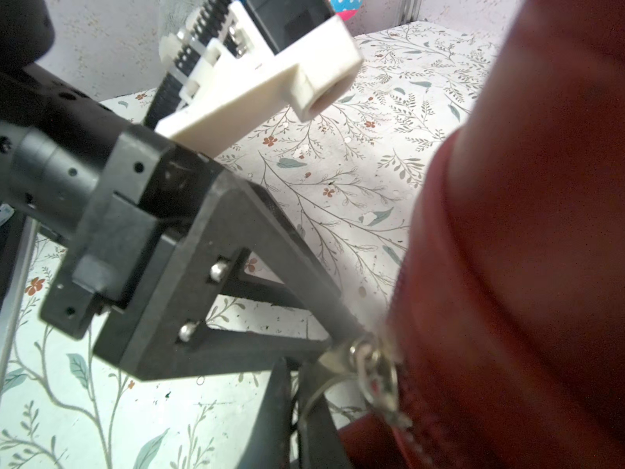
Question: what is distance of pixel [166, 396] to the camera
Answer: About 6.1 inches.

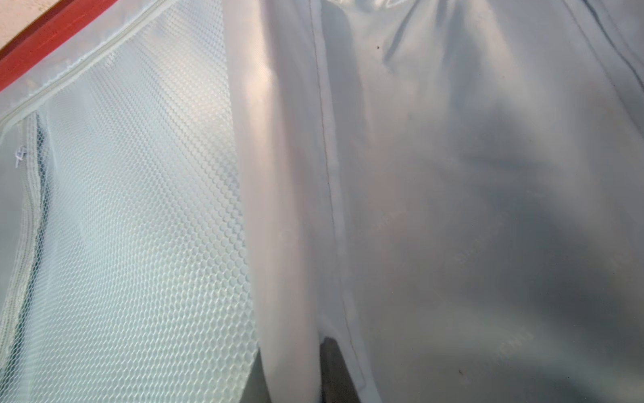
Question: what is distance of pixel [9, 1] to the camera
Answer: About 14.1 inches.

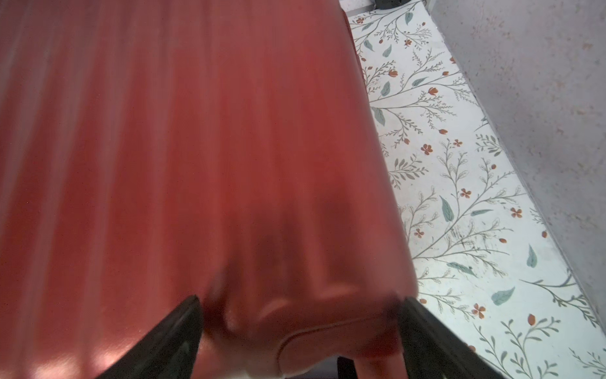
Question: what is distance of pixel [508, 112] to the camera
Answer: About 14.0 inches.

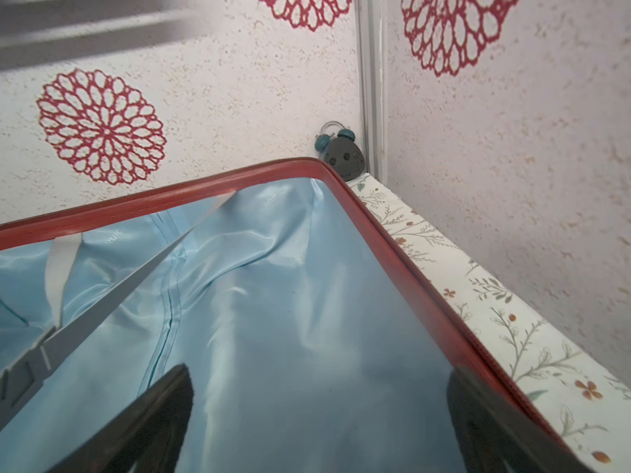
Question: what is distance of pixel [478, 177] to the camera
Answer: About 12.9 inches.

